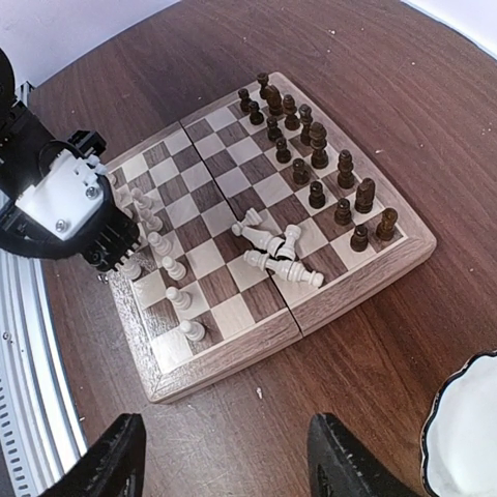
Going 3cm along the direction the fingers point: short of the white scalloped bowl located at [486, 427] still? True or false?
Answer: true
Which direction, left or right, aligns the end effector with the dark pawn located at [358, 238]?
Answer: right
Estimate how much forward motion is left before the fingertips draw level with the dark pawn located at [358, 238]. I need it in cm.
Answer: 18.4cm
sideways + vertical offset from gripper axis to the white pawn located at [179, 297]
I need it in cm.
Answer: 3.8cm to the left / 7.5cm down
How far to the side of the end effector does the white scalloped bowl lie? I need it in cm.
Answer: 21.1cm to the right
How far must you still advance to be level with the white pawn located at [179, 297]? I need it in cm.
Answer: 19.5cm
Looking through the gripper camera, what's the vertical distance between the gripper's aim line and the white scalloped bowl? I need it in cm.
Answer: 12.6cm down
